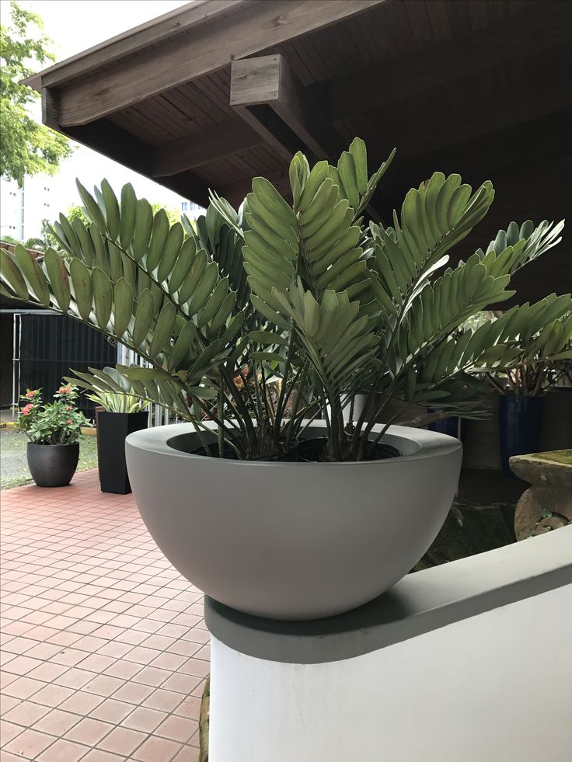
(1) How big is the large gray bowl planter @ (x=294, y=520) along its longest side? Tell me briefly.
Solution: About 0.79 m.
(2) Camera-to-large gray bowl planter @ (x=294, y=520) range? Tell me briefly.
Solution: 2.13 m or so.
